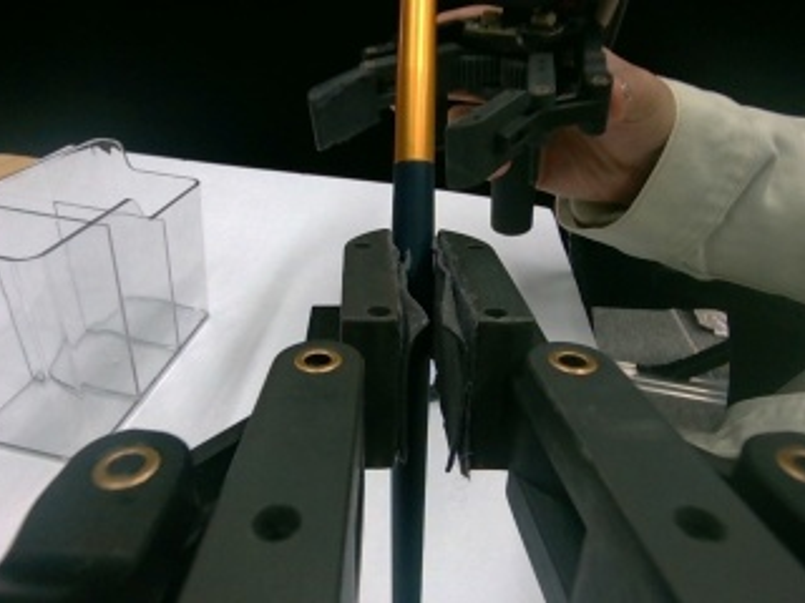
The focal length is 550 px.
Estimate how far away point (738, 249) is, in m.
0.32
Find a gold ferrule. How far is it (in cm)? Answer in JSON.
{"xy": [416, 61], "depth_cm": 9.8}
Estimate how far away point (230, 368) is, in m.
0.30
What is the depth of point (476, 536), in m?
0.22
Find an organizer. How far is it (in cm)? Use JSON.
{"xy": [49, 267], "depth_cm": 18.9}
